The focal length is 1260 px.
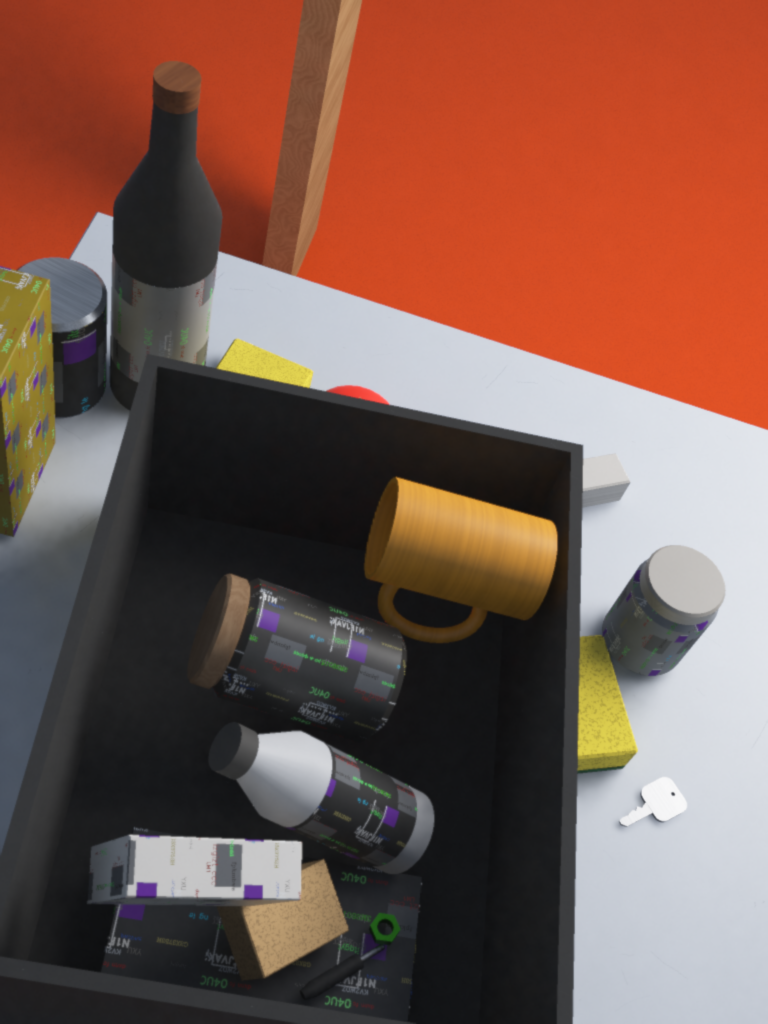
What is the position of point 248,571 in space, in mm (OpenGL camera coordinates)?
(-102, -45, -950)

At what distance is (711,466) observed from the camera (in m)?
1.103

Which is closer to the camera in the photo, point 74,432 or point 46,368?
point 46,368

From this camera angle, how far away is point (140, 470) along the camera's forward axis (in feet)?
2.805

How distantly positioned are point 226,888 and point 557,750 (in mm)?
215

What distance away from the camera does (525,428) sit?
108.6 centimetres

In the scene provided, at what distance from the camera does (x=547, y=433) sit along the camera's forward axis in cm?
108.8

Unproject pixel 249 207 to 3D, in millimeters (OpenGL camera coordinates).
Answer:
(-270, 612, -2536)

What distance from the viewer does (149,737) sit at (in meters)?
0.861

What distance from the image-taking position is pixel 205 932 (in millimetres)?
756

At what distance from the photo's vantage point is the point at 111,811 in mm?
828

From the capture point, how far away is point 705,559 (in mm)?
923

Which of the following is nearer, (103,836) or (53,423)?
(103,836)

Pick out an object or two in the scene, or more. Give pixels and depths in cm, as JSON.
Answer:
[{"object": "nut", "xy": [390, 922], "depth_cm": 76.9}, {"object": "jar", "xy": [298, 658], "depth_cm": 77.0}]

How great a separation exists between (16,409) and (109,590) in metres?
0.141

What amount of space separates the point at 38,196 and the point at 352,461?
1776 mm

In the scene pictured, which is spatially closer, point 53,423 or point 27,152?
point 53,423

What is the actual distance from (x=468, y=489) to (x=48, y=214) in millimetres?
1763
